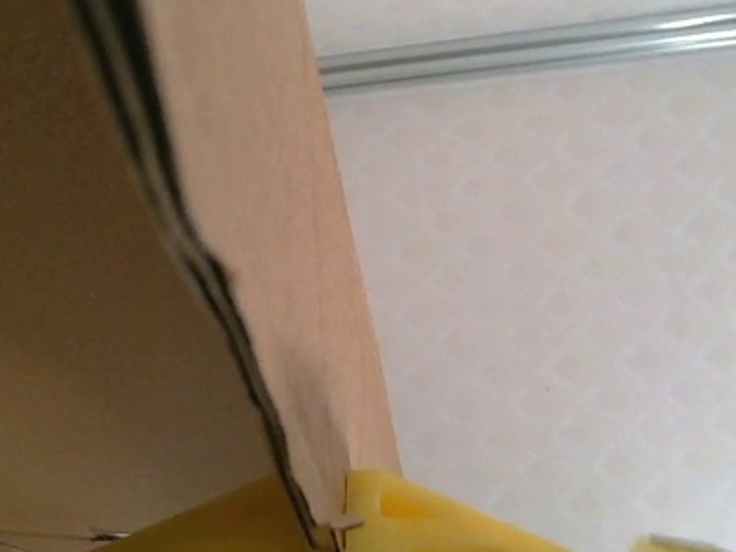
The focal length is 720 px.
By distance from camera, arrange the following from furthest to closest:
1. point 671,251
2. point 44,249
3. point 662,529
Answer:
point 671,251
point 662,529
point 44,249

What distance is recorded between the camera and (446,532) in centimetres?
7.3

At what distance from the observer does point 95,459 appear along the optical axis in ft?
0.533

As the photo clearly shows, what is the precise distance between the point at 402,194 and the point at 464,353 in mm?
185

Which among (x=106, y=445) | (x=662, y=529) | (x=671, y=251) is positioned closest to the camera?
(x=106, y=445)

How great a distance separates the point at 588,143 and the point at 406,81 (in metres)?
0.211

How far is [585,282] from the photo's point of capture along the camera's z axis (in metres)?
0.746

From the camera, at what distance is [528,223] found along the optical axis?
767 mm

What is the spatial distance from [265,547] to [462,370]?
2.239 feet

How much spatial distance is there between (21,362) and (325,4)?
25.29 inches

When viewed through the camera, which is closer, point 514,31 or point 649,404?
point 649,404

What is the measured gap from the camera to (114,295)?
0.107 meters

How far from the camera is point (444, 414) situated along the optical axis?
2.403 ft

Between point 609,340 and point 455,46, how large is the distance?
13.95 inches

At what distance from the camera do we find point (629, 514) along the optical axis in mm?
695

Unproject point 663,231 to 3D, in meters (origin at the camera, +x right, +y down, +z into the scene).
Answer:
(0.304, -0.046, 0.750)

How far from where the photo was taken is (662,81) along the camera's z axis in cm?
78.6

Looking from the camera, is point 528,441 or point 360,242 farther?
point 360,242

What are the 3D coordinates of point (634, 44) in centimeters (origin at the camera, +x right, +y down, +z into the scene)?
(28.5, -24.7, 77.7)

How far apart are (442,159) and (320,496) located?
744 mm

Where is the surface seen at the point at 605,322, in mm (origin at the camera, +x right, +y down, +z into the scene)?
(240, 47, 736)

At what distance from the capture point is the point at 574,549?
2.278ft
